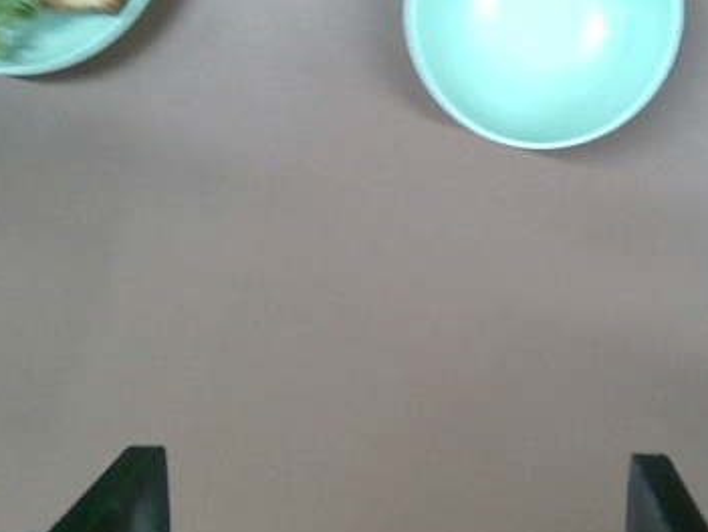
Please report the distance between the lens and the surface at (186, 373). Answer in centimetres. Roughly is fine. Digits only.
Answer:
51
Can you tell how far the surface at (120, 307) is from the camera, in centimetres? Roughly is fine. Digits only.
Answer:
51
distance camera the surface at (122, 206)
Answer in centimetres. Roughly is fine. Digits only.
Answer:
49
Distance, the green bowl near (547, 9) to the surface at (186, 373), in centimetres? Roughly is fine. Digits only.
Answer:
31
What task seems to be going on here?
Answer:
The gripper seems to be moving food or dishes around on a table, though nothing is being held yet.
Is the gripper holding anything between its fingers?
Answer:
No, nothing is between them
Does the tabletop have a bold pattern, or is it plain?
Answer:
Plain, with a faint fine grain
